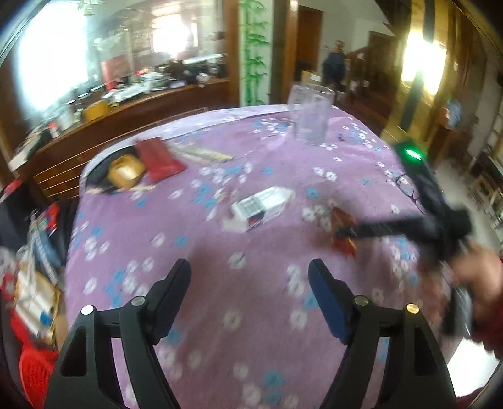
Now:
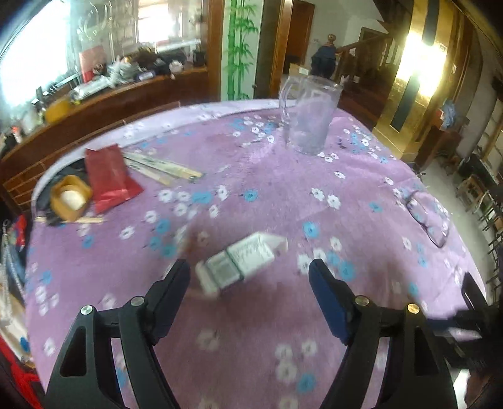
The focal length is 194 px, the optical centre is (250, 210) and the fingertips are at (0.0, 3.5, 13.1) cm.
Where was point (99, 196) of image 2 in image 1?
[152, 170]
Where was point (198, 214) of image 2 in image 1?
[231, 180]
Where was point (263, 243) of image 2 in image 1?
[279, 192]
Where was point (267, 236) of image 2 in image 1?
[281, 189]
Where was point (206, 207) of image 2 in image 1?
[236, 176]
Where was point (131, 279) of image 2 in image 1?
[179, 223]
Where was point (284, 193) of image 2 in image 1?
[293, 170]
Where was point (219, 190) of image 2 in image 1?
[246, 165]
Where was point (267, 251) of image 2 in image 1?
[281, 196]
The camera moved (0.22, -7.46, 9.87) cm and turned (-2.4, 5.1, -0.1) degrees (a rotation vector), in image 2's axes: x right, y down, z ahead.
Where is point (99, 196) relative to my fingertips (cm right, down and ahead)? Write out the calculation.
In image 1: (152, 170)
Lens distortion: too large to triangulate
Depth: about 23.1 cm
Right of the camera: about -23.3 cm
Down from the camera: about -2.1 cm
Offset = (right, down, depth) - fingertips = (-23.3, -2.1, 23.1) - (0.0, 3.5, 13.1) = (-23.3, -5.6, 10.0) cm
Between the fingers? no
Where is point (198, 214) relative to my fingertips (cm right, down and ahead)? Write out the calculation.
In image 1: (231, 180)
Lens distortion: small
Without the rotation = (231, 180) rotated by (2.4, -5.1, 0.1) degrees = (213, 171)
Disparity in y = 171 - 214 = -43 px
Pixels from centre = 171 - 210 = -39 px
Depth = (focal length * move down - pixels from centre * move ahead) / disparity = (194 * (-7.46) - (-39) * 9.87) / (-43) = (-1447.24 - (-384.93)) / (-43) = -1062.31 / (-43) = 24.7 cm
Right of the camera = (x - centre x) * depth / focal length = (198 - 250) * 24.7 / 194 = -6.6 cm
Down from the camera = (y - centre y) * depth / focal length = (214 - 210) * 24.7 / 194 = 0.5 cm
Offset = (right, down, depth) - fingertips = (-6.6, 0.5, 24.7) - (0.0, 3.5, 13.1) = (-6.6, -3.0, 11.6) cm
Between the fingers? no
